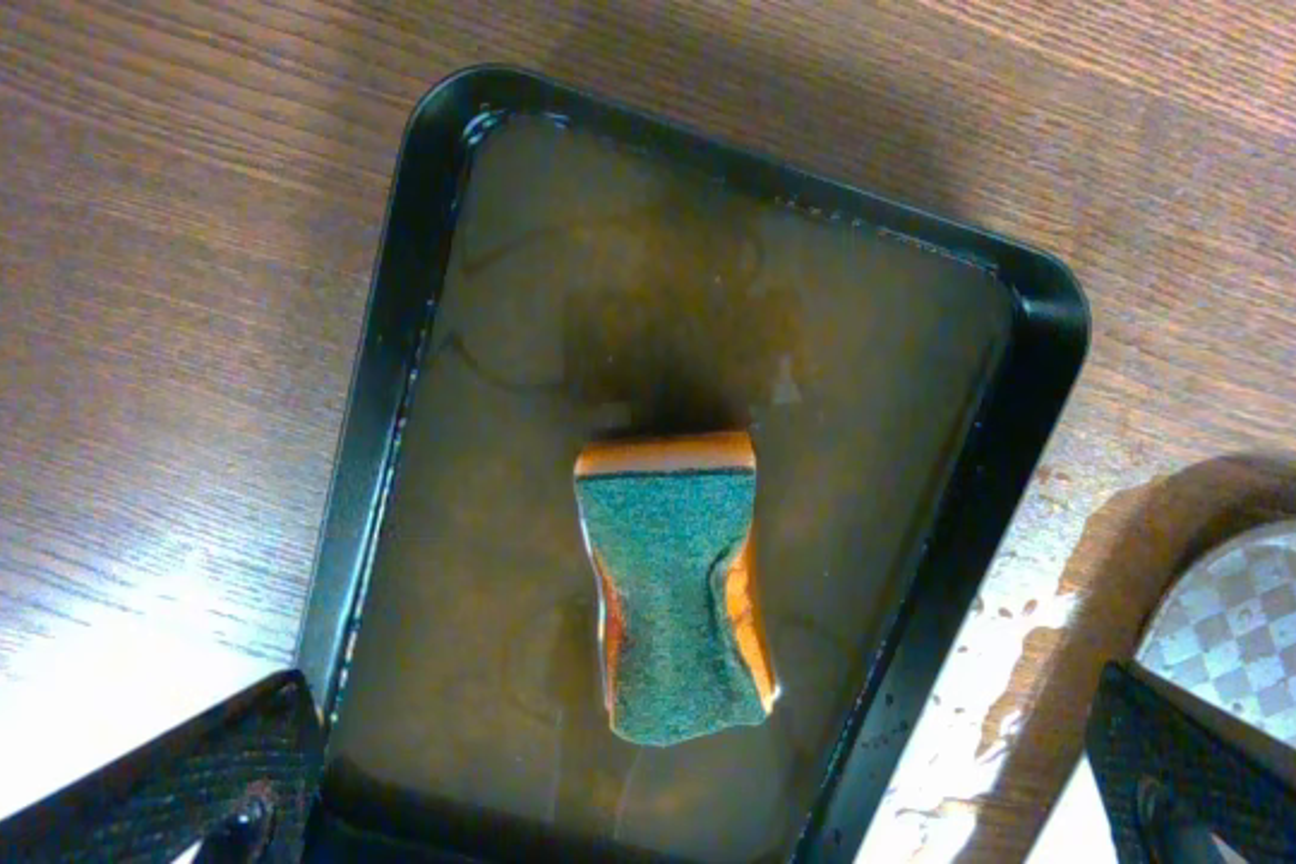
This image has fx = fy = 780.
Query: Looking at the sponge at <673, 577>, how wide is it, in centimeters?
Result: 4.9 cm
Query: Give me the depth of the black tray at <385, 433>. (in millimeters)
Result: 247 mm
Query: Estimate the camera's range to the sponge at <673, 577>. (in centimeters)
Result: 23.7 cm
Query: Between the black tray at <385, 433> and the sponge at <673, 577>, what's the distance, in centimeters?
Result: 10.2 cm
